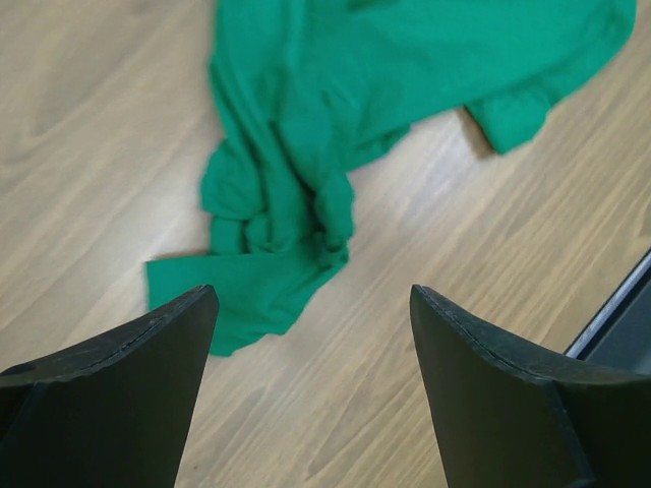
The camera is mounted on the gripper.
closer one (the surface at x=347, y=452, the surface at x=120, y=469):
The surface at x=120, y=469
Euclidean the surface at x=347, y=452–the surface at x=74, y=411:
10.6 inches
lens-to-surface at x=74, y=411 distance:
2.6 inches
